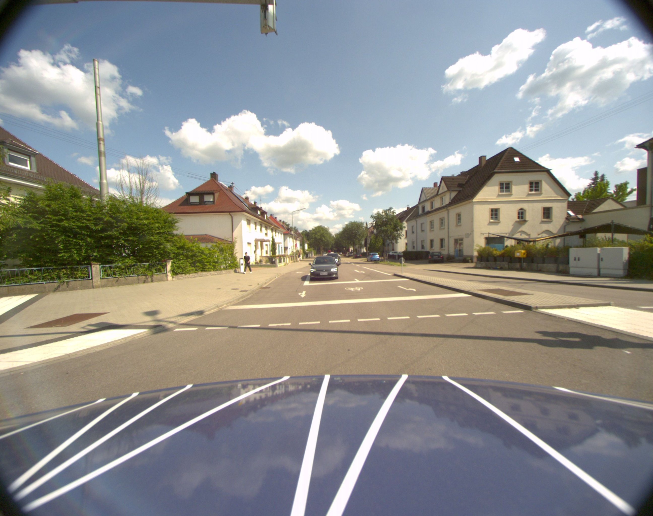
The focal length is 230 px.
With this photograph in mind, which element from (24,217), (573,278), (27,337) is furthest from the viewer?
(573,278)

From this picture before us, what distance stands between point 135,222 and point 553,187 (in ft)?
125

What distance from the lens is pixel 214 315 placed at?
23.6ft

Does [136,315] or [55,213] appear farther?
[55,213]

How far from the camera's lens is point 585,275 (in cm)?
1253

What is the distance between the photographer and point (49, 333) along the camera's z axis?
5432mm

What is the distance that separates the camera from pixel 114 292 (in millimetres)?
10715

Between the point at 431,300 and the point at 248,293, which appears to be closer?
the point at 431,300

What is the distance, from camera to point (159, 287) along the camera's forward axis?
39.8 feet

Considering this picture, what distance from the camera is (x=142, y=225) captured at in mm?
11803

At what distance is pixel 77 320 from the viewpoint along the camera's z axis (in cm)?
643

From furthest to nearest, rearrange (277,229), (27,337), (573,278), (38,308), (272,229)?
(277,229), (272,229), (573,278), (38,308), (27,337)

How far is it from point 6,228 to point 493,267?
27287mm

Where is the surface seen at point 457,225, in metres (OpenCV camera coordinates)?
(16.43, -4.45, 29.08)

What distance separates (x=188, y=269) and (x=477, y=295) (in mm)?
15978

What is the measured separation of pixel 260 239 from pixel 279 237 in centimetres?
1576

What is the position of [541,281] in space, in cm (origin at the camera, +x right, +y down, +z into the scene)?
(1072, 106, 1153)

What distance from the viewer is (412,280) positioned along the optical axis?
12302 millimetres

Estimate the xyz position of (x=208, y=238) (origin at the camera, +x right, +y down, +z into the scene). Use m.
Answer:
(-12.59, -2.31, 24.27)

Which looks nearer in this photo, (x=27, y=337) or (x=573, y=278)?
(x=27, y=337)

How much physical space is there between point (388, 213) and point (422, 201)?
34.2 ft

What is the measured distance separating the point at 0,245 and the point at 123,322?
823 cm

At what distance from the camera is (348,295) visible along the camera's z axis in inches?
363
